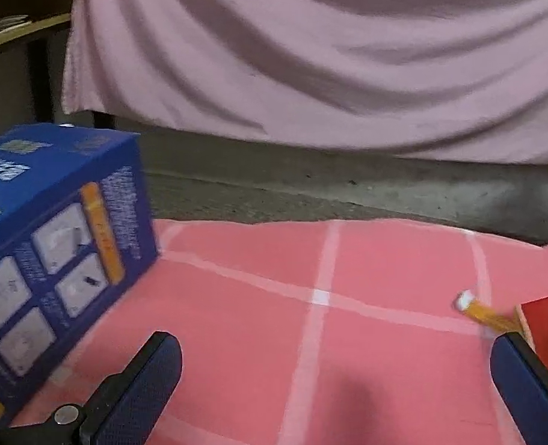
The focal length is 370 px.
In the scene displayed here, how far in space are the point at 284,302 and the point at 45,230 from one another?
4.82 inches

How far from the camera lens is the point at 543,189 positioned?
929mm

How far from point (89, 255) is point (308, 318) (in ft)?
0.362

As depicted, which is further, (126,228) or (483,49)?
(483,49)

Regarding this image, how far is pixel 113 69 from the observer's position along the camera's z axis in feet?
2.789

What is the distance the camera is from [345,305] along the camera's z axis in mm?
192

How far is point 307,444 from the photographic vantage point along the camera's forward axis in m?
0.126

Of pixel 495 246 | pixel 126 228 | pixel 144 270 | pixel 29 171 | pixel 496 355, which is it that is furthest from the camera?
pixel 495 246

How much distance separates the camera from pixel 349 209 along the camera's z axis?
110.9 cm

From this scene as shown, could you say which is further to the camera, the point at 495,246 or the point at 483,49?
the point at 483,49

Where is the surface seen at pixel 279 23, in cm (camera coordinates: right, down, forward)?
(-0.2, -46.8, 78.0)

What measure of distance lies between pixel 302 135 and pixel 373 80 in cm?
22.8

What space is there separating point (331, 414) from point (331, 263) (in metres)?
0.100

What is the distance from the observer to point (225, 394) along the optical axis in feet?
0.463

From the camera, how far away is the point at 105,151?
14.4 cm

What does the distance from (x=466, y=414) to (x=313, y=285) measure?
0.353ft

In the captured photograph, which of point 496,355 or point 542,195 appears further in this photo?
point 542,195

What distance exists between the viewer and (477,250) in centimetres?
23.5

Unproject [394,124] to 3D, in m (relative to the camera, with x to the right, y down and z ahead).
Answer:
(0.296, -0.250, 0.869)

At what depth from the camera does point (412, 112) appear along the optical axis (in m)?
0.846

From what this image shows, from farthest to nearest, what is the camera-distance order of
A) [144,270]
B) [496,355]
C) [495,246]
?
1. [495,246]
2. [144,270]
3. [496,355]

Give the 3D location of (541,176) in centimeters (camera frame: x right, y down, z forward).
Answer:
(81.0, -14.9, 90.7)

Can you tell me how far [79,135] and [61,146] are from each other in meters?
0.016
